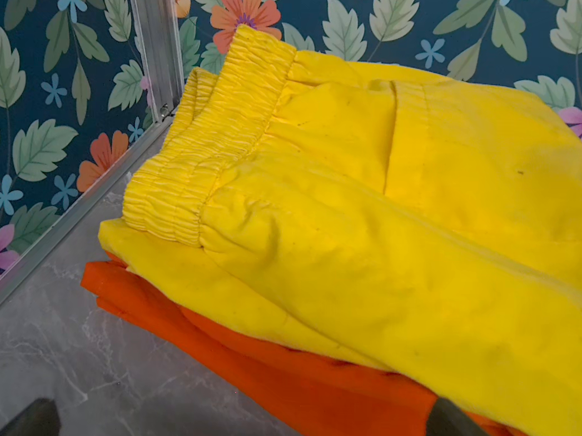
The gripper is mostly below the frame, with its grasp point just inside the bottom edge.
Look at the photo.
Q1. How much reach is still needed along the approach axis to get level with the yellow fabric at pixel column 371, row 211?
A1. 100 mm

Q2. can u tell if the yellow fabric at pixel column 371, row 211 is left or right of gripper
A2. right

